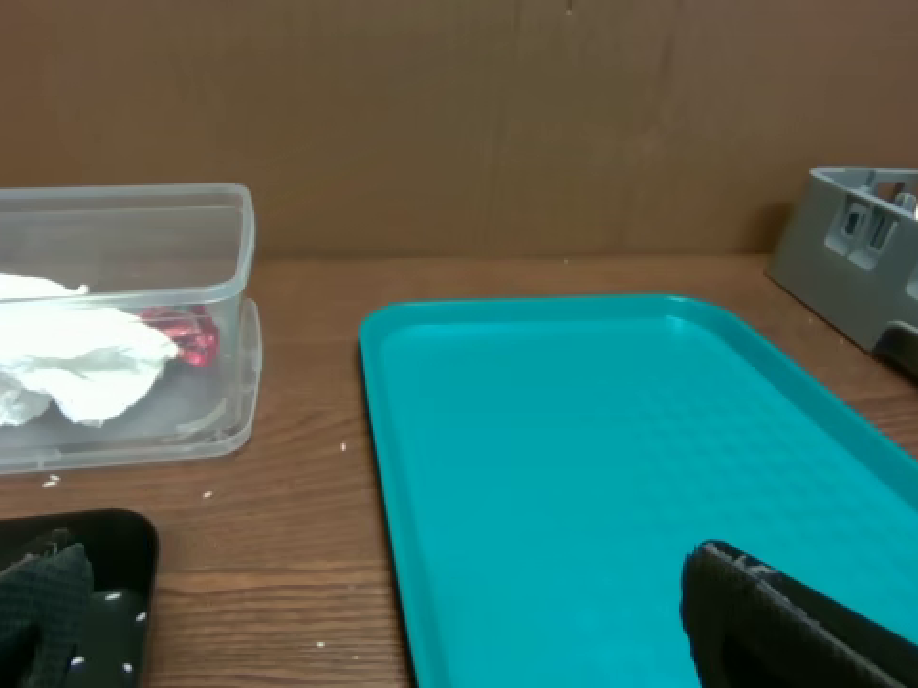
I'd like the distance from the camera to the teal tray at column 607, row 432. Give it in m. 0.388 m
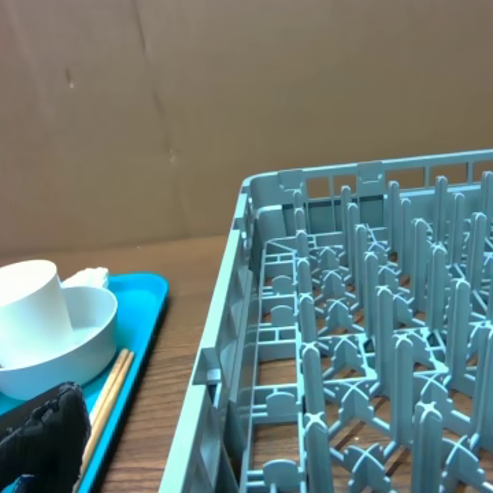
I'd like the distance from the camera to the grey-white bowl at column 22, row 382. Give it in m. 0.340 m
